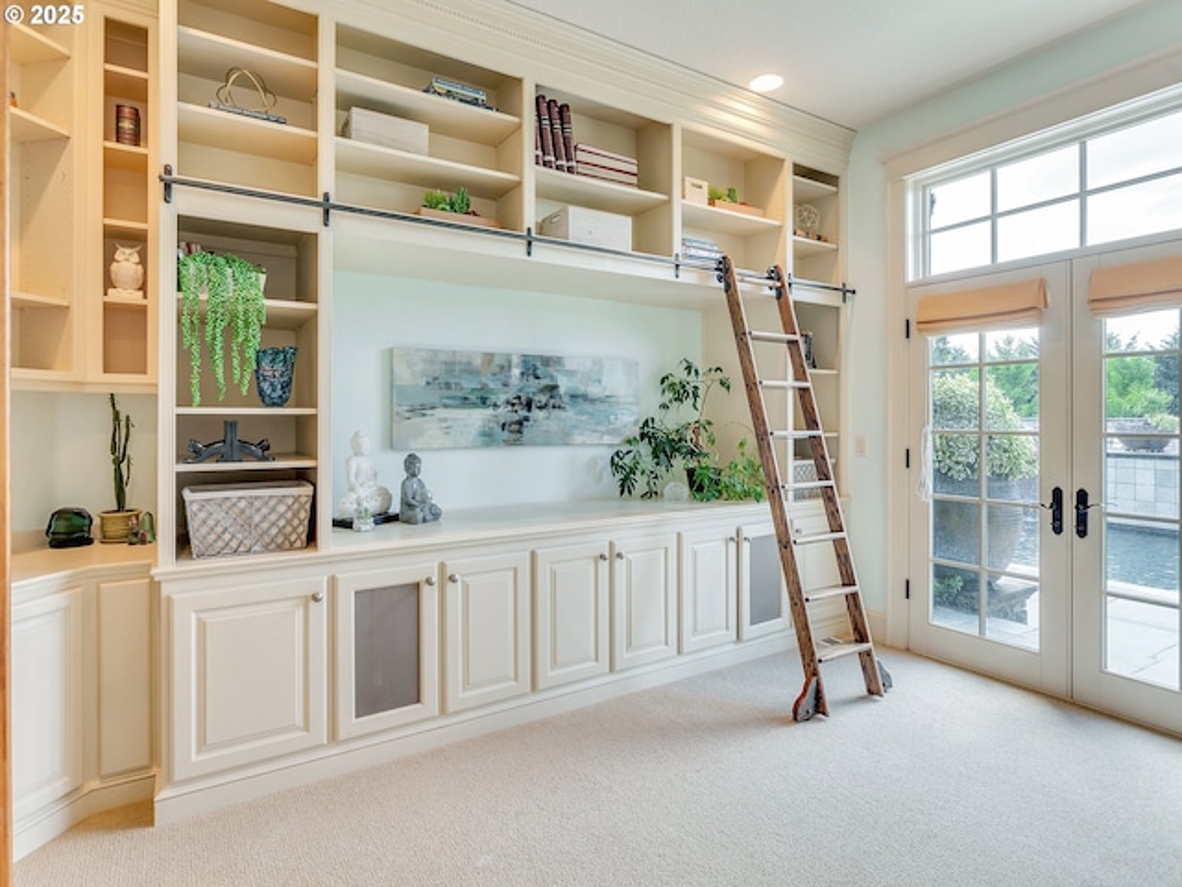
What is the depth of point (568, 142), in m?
3.061
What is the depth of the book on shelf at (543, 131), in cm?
299.2
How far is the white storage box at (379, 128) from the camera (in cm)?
268.2
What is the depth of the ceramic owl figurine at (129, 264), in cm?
246.7
